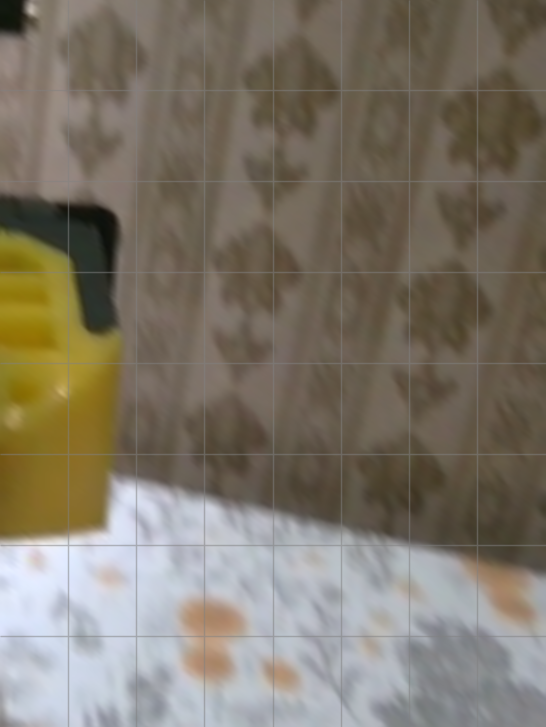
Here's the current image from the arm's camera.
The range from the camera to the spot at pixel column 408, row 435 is 70.4 cm.
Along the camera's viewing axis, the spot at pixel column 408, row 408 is 69.8 cm out.
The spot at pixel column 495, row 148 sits 63.8 cm from the camera.
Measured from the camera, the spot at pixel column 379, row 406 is 70.0 cm away.
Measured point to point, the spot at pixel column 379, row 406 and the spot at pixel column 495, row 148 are 20.7 cm apart.
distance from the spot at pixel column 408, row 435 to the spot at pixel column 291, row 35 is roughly 31.2 cm
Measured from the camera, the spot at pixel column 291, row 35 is 62.9 cm away.
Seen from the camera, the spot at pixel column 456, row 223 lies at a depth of 65.5 cm.
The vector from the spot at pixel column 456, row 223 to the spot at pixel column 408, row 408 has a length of 14.5 cm.
